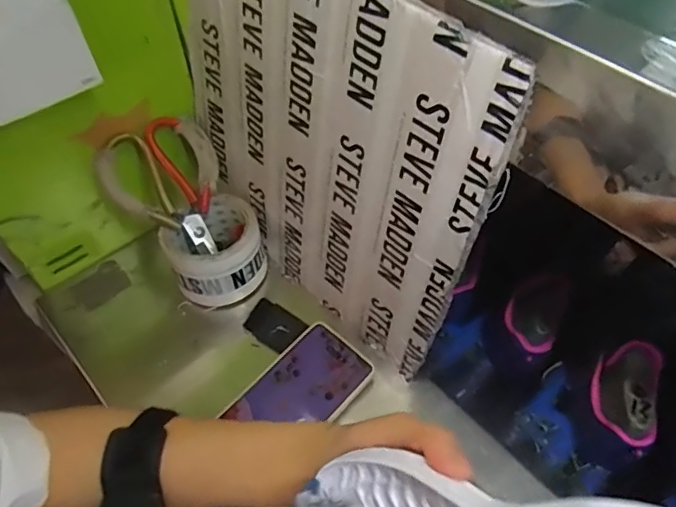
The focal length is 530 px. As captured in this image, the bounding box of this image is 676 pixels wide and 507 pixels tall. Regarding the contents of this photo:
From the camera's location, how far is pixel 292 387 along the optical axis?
499mm

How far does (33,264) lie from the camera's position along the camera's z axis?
568mm

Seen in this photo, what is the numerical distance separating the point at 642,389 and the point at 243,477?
34.4 centimetres

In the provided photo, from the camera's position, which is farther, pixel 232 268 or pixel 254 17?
pixel 232 268

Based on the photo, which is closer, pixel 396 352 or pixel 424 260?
pixel 424 260

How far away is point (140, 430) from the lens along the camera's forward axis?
0.359 metres

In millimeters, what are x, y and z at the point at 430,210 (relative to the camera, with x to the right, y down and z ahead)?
(66, -31, 376)

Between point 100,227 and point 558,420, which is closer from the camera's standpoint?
point 558,420

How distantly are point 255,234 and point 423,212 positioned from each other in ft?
0.689

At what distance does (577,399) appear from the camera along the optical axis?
21.37 inches

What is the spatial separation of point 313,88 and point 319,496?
291 millimetres

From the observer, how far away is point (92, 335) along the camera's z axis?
0.663 m

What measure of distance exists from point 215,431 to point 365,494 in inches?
4.41

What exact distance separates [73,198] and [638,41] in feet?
1.825

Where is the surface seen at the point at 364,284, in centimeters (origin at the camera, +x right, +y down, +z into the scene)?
(2.5, 2.8, 48.7)

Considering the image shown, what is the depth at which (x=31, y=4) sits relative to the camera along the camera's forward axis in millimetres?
377

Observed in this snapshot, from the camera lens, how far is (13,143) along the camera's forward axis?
475 mm

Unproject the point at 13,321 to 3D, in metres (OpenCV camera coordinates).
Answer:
(-0.382, 0.079, 0.643)

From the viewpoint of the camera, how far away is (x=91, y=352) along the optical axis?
67.1 centimetres

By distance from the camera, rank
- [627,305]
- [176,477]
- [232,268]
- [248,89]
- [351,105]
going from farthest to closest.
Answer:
1. [627,305]
2. [232,268]
3. [248,89]
4. [351,105]
5. [176,477]

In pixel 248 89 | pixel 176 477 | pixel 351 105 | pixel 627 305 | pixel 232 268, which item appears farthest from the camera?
pixel 627 305

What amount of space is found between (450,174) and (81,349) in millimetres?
525

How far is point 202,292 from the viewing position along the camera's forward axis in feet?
1.816
